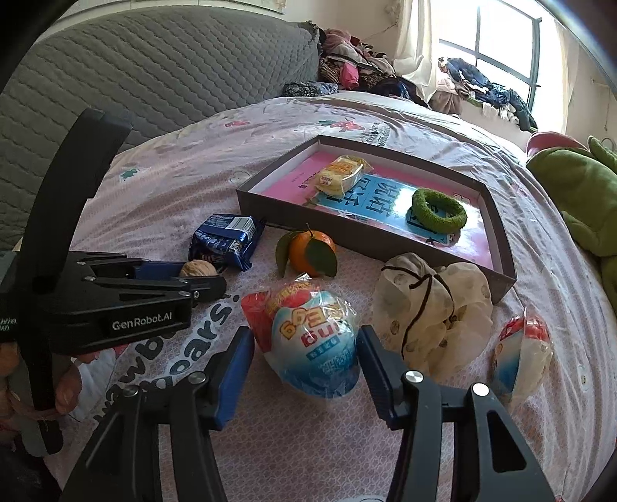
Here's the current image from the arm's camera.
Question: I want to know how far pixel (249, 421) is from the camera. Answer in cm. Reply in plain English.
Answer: About 10.7 centimeters.

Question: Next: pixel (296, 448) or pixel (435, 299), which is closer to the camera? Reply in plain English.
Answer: Should be pixel (296, 448).

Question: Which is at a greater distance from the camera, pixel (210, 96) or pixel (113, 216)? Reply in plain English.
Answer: Pixel (210, 96), I'd say.

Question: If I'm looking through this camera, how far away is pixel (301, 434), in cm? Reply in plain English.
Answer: Estimated at 10.3 centimeters.

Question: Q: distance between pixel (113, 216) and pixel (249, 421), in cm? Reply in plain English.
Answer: My estimate is 32.3 centimeters.

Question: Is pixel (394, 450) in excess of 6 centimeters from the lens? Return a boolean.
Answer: true

